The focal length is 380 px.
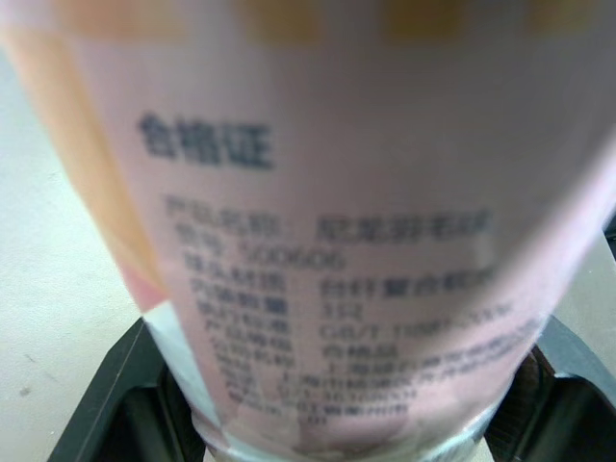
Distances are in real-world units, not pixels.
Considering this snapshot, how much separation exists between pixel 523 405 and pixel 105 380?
7.0 cm

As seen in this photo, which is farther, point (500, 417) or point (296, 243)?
point (500, 417)

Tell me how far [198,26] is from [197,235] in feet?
0.079

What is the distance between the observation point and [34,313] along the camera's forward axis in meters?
0.101

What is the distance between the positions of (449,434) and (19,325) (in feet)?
0.350

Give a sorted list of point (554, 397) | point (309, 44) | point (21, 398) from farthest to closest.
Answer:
point (21, 398) → point (554, 397) → point (309, 44)

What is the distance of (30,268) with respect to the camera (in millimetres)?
105

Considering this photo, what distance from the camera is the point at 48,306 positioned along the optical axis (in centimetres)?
10.2

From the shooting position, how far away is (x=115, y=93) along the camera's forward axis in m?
0.043

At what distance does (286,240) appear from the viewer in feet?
0.151

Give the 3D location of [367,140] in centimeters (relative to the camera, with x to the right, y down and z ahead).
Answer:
(0.6, -1.0, 4.1)

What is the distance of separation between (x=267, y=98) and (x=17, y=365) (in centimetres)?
10.1

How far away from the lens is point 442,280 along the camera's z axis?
0.048m

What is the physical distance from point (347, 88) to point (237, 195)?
17 millimetres

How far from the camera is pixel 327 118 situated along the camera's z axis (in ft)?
0.131

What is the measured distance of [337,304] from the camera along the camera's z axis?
49 mm

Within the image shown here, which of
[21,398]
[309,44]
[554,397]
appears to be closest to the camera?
[309,44]

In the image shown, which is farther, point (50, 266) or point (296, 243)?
point (50, 266)

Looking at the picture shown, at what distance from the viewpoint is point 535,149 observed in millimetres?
42

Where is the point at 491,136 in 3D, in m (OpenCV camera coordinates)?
(0.020, -0.010, 0.041)

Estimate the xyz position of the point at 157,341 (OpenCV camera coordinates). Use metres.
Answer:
(-0.025, 0.018, 0.062)

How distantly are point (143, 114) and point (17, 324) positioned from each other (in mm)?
89

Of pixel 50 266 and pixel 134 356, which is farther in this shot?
pixel 50 266
